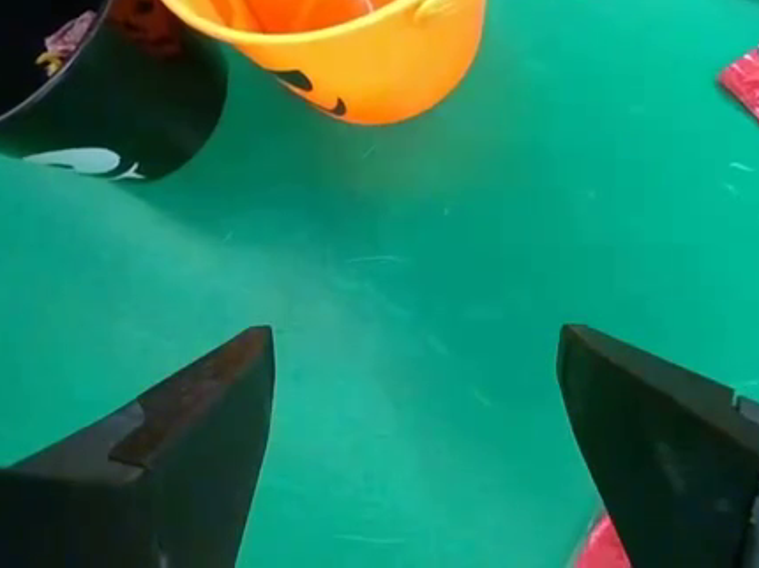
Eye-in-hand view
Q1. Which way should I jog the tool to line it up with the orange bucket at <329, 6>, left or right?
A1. Left.

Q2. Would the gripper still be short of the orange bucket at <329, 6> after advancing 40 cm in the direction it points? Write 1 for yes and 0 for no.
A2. 0

